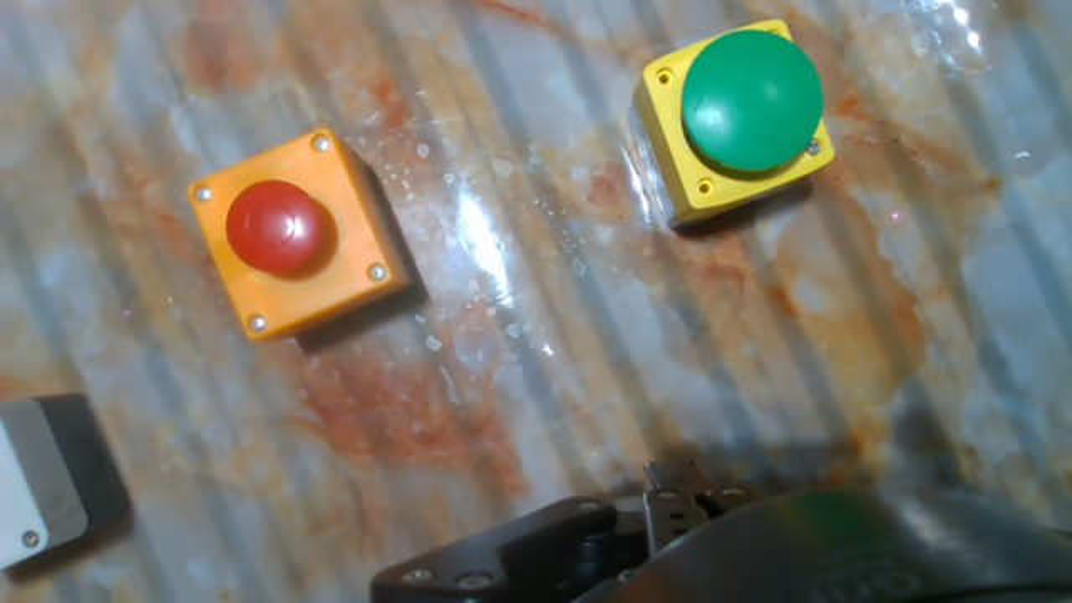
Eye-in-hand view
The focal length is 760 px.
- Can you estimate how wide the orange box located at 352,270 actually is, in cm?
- approx. 7.7 centimeters
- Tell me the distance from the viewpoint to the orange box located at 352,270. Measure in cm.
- approx. 34.5 centimeters
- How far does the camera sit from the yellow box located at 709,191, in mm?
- approx. 346 millimeters
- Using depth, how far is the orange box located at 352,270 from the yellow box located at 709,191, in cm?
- approx. 16.7 centimeters
